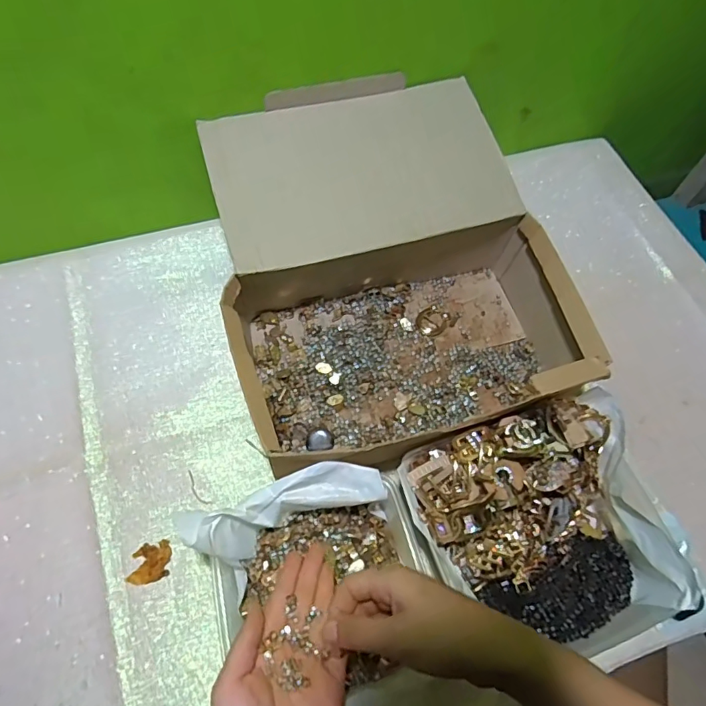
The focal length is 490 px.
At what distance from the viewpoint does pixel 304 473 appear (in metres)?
0.417

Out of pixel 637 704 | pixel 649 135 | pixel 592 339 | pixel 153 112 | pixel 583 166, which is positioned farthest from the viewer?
pixel 649 135

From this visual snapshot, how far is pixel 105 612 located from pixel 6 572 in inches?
3.82

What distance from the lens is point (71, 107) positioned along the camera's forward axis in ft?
1.587

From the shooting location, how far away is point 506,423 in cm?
44.0

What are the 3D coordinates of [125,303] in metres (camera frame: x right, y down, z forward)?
(-0.264, -0.057, 0.573)

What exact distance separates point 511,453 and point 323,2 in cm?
45.3

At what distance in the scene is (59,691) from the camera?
401mm

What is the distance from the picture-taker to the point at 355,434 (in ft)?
1.680

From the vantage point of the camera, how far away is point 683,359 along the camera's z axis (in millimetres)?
570

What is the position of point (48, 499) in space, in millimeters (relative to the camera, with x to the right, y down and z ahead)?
(-288, 139, 468)

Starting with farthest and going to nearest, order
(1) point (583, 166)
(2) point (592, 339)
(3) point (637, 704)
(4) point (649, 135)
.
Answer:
1. (4) point (649, 135)
2. (1) point (583, 166)
3. (2) point (592, 339)
4. (3) point (637, 704)

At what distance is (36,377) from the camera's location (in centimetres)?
52.8

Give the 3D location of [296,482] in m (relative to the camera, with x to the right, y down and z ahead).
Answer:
(-0.047, 0.109, 0.414)

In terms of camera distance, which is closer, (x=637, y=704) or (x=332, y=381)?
(x=637, y=704)

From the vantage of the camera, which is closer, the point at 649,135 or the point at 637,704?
the point at 637,704

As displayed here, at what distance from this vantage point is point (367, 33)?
1.627 ft

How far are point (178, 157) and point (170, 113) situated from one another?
4.5 cm

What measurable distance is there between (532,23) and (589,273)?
32.0 centimetres

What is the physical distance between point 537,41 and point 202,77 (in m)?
0.426

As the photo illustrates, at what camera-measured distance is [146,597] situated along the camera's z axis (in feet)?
1.428

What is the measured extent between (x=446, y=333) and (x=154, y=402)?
0.332 metres

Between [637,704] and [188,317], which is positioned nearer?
[637,704]
